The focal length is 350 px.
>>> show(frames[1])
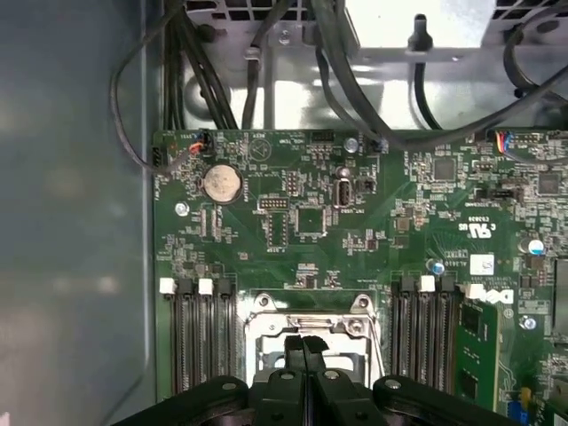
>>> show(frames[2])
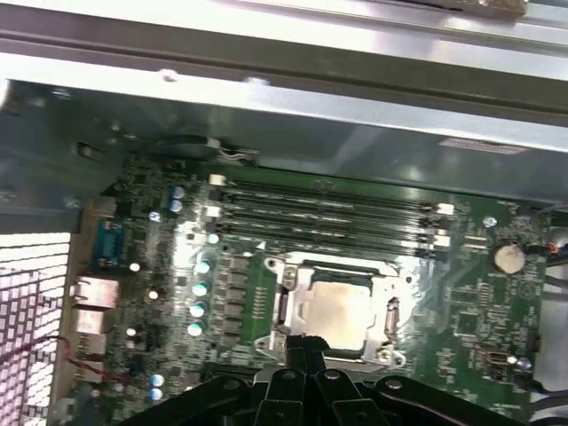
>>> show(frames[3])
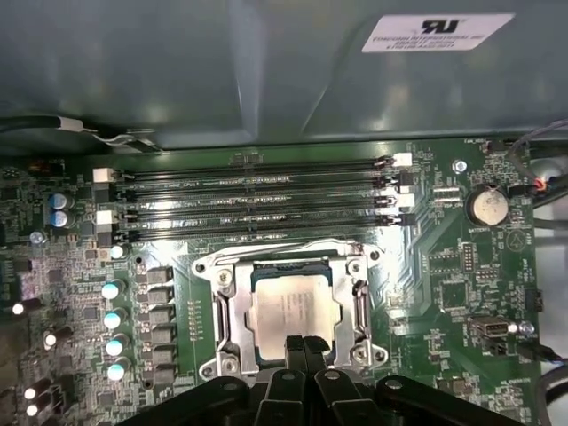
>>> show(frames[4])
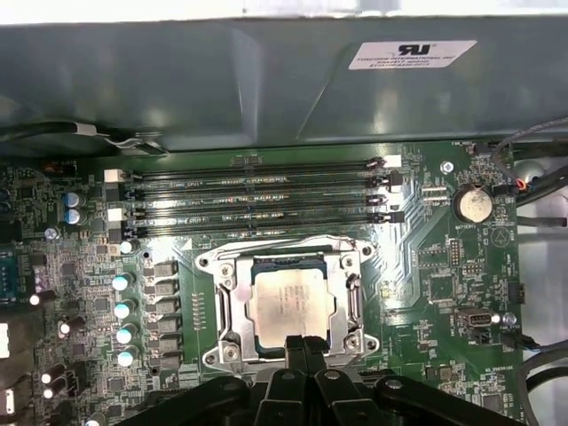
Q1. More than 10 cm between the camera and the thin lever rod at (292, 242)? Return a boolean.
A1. True

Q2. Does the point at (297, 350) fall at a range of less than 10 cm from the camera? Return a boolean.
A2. False

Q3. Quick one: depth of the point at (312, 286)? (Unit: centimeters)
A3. 19.6 cm.

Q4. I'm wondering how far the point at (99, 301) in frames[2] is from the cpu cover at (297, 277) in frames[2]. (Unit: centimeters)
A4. 12.2 cm.

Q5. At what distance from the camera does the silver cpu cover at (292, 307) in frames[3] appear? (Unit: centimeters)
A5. 18.2 cm.

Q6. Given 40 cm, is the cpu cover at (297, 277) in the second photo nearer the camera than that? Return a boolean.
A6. True

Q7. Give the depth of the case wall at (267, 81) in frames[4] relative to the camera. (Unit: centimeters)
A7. 11.0 cm.

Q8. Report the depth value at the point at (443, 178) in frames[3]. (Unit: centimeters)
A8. 19.7 cm.

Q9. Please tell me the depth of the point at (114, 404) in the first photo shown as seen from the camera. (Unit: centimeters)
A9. 16.0 cm.

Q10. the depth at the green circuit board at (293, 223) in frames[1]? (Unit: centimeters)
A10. 19.7 cm.

